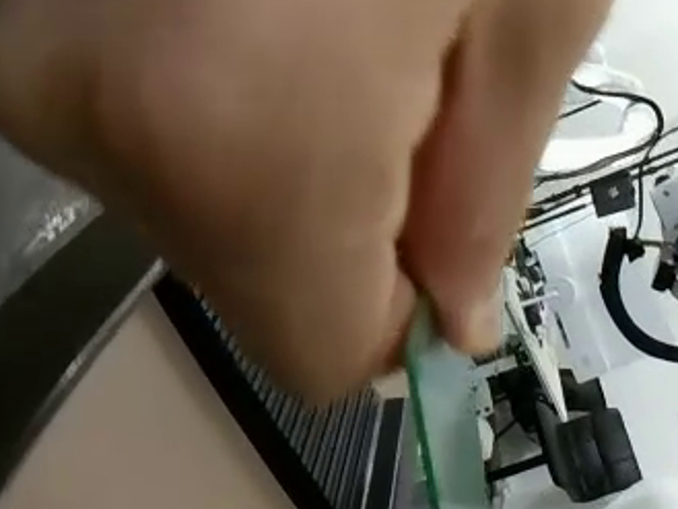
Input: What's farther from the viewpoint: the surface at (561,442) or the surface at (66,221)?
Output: The surface at (561,442), by depth.
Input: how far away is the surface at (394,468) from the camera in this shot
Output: 22.5 inches or so.
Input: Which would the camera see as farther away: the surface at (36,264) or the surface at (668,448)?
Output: It's the surface at (668,448).
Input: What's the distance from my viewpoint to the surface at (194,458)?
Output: The depth is 16.2 inches.
